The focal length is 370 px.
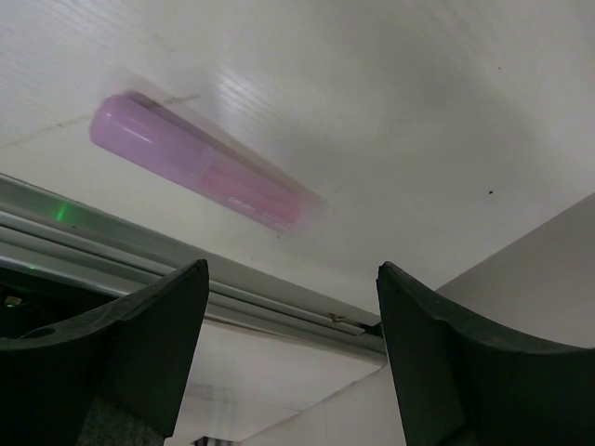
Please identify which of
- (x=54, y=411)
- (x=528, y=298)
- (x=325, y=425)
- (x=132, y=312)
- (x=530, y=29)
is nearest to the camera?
(x=54, y=411)

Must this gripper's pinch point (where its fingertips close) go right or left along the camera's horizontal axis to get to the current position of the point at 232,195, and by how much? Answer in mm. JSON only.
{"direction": "left", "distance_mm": 28}

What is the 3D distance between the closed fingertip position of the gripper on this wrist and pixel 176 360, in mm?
56

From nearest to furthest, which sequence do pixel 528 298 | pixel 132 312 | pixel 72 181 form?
pixel 132 312 < pixel 72 181 < pixel 528 298

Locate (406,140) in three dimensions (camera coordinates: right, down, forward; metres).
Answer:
(0.048, -0.038, 0.172)

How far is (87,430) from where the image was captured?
0.071 metres

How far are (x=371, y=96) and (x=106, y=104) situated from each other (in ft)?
0.349

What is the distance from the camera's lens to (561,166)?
19.1cm

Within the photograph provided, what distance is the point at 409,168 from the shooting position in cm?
18.5

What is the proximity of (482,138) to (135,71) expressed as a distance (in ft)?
0.511

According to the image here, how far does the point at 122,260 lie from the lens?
0.235m

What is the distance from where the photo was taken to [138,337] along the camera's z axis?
8.8cm

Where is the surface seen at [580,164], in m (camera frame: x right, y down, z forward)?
(0.146, -0.029, 0.191)

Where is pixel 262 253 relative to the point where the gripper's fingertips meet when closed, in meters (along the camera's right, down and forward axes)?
(-0.021, 0.001, 0.076)

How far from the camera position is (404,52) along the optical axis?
0.142 metres

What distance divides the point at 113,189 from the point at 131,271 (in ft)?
0.265

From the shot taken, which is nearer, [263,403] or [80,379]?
[80,379]

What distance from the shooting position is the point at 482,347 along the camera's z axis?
0.062 metres

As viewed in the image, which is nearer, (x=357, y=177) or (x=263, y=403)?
(x=357, y=177)

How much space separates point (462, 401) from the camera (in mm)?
66

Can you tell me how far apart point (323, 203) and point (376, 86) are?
6.8cm

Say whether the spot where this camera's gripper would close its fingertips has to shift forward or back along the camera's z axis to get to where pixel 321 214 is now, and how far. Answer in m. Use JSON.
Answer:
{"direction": "forward", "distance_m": 0.055}

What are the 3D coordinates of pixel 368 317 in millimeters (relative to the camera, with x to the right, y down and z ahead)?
(55, 84, 317)

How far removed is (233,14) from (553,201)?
19.8 centimetres

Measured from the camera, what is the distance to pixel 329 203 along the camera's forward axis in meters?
0.199

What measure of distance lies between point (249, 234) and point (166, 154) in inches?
2.96
